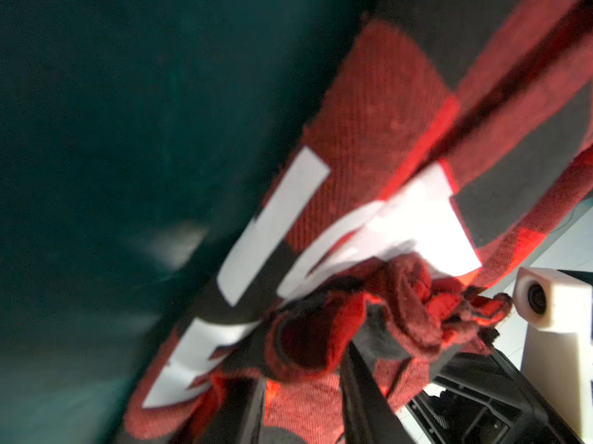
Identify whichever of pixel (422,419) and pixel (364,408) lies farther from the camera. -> pixel (422,419)
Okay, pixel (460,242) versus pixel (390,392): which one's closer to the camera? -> pixel (460,242)
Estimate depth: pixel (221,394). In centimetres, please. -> 7.5 cm
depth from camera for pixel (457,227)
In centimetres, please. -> 7.4 cm
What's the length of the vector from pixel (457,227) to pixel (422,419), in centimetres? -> 17.6 cm
